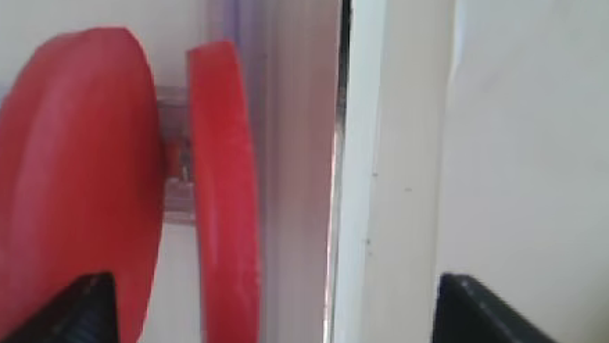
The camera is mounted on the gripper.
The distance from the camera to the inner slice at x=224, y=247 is 10.1 cm.
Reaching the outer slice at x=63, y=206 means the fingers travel 3.6 cm left, 1.9 cm up and 0.0 cm forward.
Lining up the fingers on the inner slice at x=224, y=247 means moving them 0.8 cm left and 1.9 cm up.
